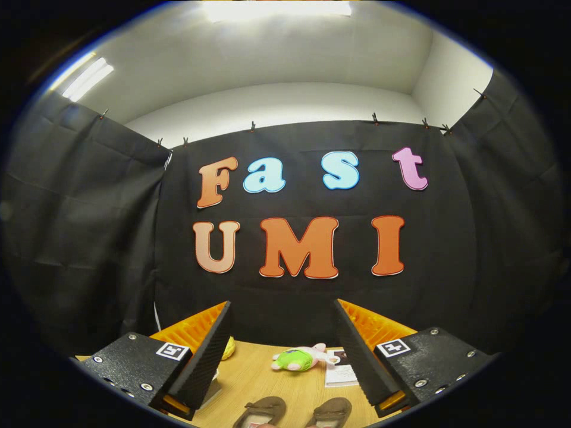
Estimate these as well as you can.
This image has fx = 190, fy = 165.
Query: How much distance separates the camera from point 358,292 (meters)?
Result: Estimated at 0.717 m.
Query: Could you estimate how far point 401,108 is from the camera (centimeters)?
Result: The depth is 149.4 cm.
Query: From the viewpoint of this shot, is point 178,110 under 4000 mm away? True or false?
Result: true
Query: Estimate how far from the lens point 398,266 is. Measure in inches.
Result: Close to 28.1 in.
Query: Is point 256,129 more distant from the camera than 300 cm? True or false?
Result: false
